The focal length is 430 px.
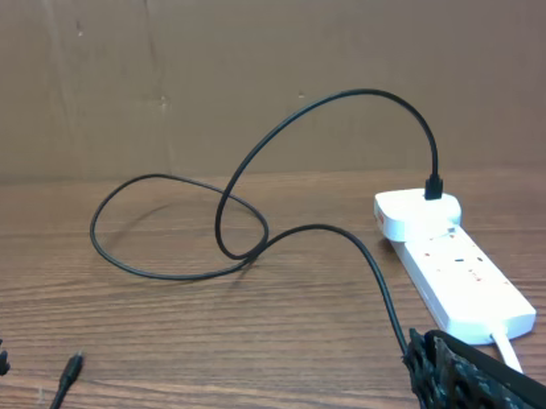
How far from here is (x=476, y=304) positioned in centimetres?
33.5

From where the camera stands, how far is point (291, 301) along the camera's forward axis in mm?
380

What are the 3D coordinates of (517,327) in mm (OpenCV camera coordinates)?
(170, 87, 331)

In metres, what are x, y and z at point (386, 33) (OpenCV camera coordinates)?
(0.136, -0.208, 0.540)

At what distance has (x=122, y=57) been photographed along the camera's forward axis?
553 mm

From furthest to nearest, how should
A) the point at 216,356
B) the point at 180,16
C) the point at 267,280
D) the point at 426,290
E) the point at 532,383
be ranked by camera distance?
1. the point at 180,16
2. the point at 267,280
3. the point at 426,290
4. the point at 216,356
5. the point at 532,383

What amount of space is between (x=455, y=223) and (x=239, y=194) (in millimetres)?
259

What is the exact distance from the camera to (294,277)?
0.41 m

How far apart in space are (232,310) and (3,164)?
0.50m

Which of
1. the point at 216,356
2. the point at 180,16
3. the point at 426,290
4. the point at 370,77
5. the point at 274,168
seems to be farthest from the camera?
the point at 274,168

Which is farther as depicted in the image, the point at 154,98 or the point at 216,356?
the point at 154,98

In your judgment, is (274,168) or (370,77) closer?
(370,77)

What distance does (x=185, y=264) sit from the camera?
1.415 feet

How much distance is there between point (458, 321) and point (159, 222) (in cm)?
32.9

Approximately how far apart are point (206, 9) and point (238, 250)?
305mm

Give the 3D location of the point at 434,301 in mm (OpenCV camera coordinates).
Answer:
(122, 74, 352)

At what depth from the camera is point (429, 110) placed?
1.921ft

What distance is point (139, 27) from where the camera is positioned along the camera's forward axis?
53.5 cm

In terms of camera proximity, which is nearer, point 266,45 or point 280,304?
point 280,304

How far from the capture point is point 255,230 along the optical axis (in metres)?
0.48

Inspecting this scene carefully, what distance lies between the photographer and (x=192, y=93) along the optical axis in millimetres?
574

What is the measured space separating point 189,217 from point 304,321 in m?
0.22

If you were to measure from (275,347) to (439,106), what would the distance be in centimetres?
40.4
